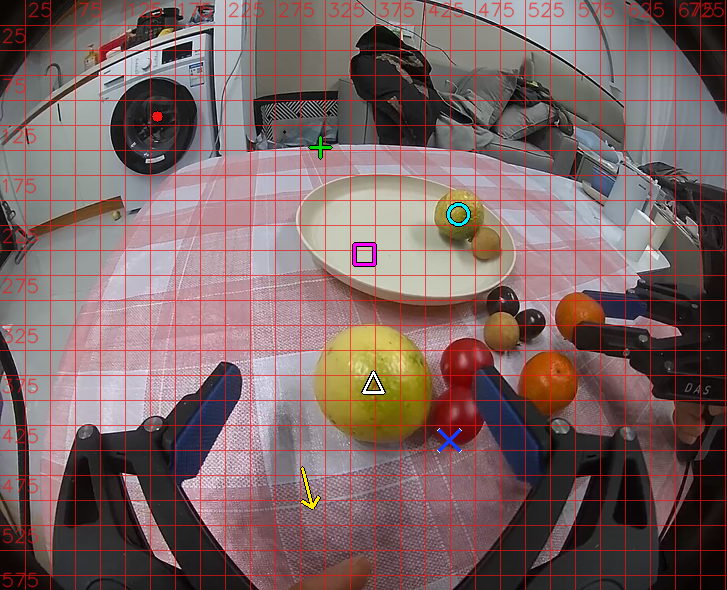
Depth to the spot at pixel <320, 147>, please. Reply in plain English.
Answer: Around 54.7 centimeters.
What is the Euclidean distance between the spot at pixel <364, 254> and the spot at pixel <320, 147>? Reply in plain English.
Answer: It comes to 39.0 centimeters.
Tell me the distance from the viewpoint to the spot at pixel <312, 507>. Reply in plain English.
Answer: About 11.8 centimeters from the camera.
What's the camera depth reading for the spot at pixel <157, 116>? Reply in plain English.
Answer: 106.2 centimeters, roughly.
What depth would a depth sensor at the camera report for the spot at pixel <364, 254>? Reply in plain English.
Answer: 27.4 centimeters.
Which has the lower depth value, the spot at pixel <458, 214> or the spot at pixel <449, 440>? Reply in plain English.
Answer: Should be the spot at pixel <449, 440>.
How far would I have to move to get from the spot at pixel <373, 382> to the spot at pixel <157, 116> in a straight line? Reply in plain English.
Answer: It comes to 178.8 centimeters.
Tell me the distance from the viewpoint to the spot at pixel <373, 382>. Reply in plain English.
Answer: Somewhere near 12.0 centimeters.
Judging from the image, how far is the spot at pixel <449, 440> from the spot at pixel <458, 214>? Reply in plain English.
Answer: That's roughly 21.7 centimeters.
